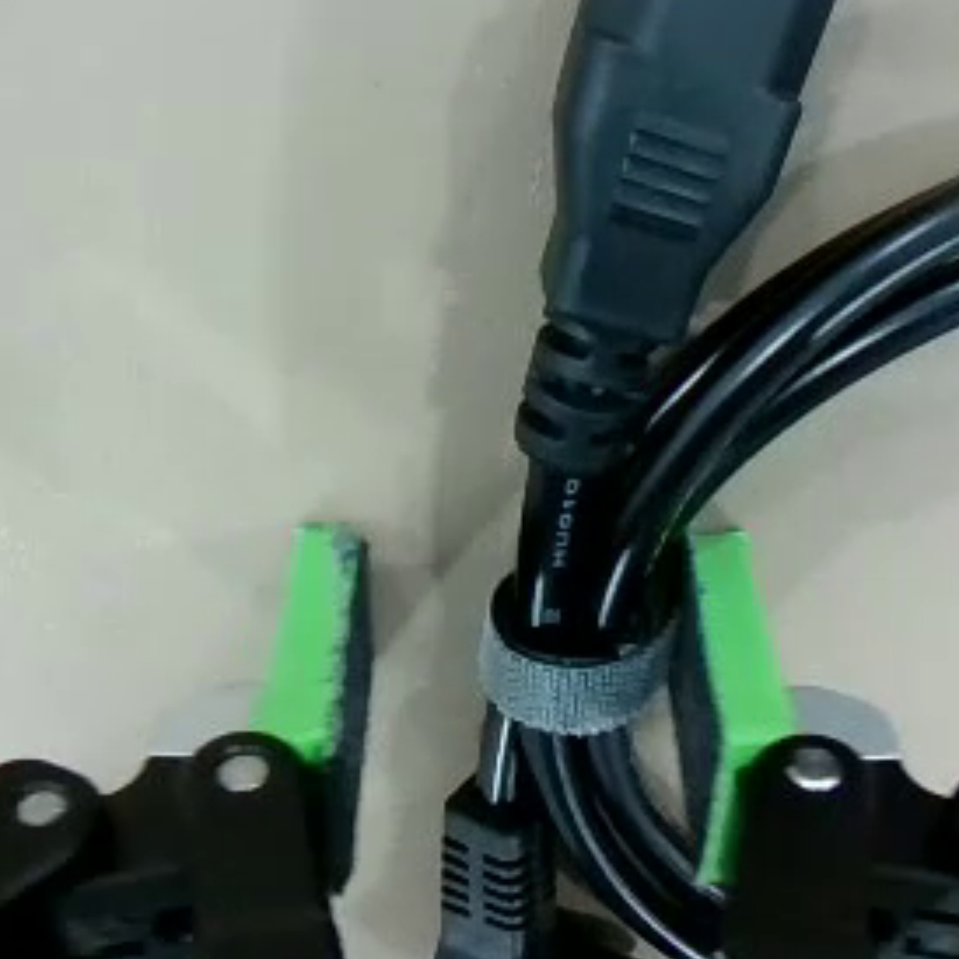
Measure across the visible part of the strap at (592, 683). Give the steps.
Actual size ≈ 2.1 cm
Opposite edges: (481, 672), (655, 690)
Size in the image = √((655 - 481)² + (690 - 672)²) = 175 px
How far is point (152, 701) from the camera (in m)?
0.17
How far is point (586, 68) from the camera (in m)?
0.11
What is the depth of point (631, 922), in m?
0.16
